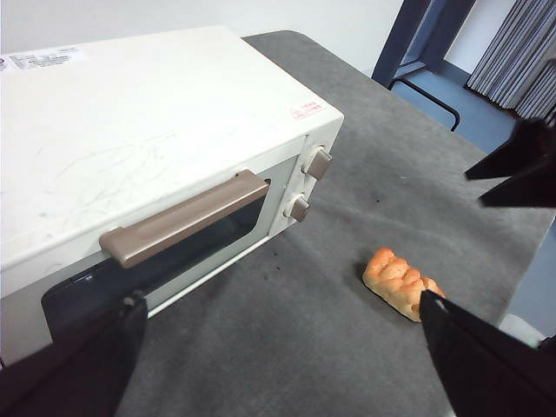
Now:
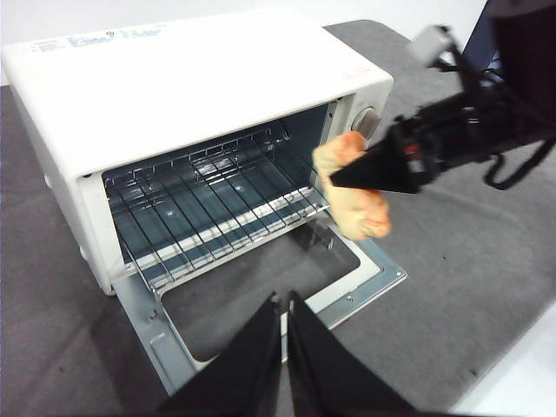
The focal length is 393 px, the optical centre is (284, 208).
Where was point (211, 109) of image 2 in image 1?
[144, 166]
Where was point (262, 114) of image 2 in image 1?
[209, 169]
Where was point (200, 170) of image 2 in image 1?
hidden
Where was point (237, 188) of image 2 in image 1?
hidden
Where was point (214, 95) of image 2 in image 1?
[145, 147]
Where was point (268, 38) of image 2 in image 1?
[203, 67]
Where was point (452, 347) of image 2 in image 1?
[413, 395]
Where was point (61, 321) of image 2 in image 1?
out of view
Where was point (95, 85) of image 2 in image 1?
out of view
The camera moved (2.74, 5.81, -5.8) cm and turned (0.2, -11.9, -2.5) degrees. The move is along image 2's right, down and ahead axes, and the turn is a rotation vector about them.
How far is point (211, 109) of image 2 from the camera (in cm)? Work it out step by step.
Match in image 1: (144, 166)
Lens distortion: small
With the camera's turn undone = (144, 166) rotated by (-0.2, 11.9, 2.5) degrees = (233, 165)
Shift in y = 165 − 109 = 56 px
Pixels from centre = 165 − 208 = -43 px
Depth = (focal length × move down − pixels from centre × move ahead) ÷ shift = (393 × 5.81 − (-43) × (-5.8)) ÷ 56 = (2283.33 − 249.4) ÷ 56 = 2033.93 ÷ 56 = 36.3 cm
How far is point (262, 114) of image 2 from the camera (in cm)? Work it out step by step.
Match in image 1: (209, 169)
Lens distortion: small
With the camera's turn undone = (209, 169) rotated by (-0.2, 11.9, 2.5) degrees = (293, 170)
Shift in y = 170 − 114 = 56 px
Pixels from centre = 170 − 208 = -38 px
Depth = (focal length × move down − pixels from centre × move ahead) ÷ shift = (393 × 5.81 − (-38) × (-5.8)) ÷ 56 = (2283.33 − 220.4) ÷ 56 = 2062.93 ÷ 56 = 36.8 cm
